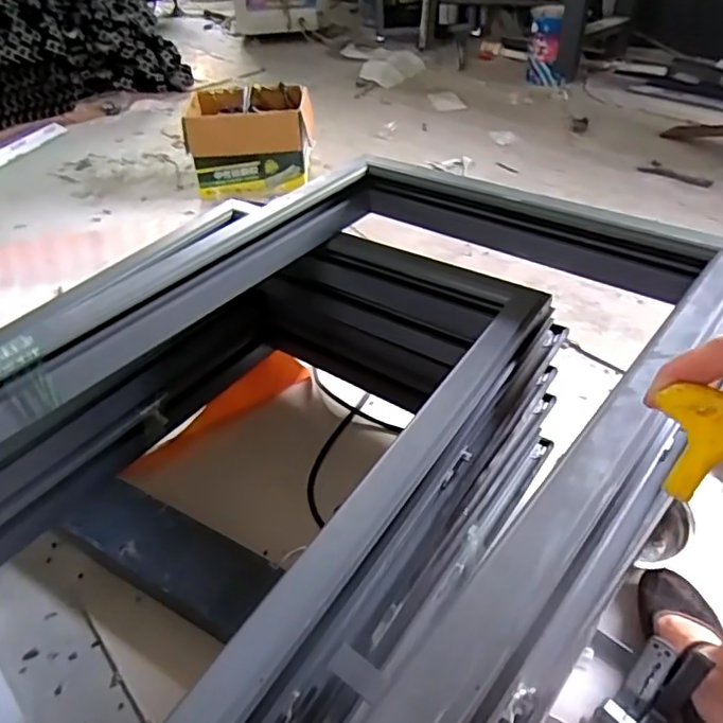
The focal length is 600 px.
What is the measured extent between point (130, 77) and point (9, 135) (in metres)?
0.543

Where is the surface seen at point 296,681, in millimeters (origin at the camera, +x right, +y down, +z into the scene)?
(-47, 232, 437)

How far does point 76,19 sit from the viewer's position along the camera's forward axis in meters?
2.197

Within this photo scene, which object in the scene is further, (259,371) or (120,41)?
(120,41)

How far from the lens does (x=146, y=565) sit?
2.545ft

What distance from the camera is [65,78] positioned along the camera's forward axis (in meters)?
2.314

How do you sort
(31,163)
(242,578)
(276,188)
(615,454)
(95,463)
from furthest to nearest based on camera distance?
(31,163) > (276,188) > (95,463) > (242,578) > (615,454)

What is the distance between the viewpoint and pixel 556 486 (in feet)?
1.292

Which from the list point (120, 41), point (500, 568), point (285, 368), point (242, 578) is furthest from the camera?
point (120, 41)

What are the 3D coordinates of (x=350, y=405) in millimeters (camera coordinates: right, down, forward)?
(-20, 79, 1076)

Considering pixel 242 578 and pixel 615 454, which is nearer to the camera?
pixel 615 454

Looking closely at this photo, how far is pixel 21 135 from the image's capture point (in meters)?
2.185

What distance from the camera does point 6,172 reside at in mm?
1979

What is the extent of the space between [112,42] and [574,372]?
7.193 ft

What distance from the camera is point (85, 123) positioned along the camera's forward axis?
2305 mm

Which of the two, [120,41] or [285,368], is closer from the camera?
[285,368]

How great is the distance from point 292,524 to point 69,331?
17.63 inches

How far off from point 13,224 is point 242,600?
1.453 meters

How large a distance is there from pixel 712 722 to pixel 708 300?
16.72 inches

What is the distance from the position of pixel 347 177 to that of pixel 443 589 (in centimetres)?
56.3

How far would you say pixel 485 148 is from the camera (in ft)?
6.583

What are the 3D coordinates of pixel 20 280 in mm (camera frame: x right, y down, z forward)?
(-816, -194, 1440)

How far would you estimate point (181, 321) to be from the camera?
27.44 inches
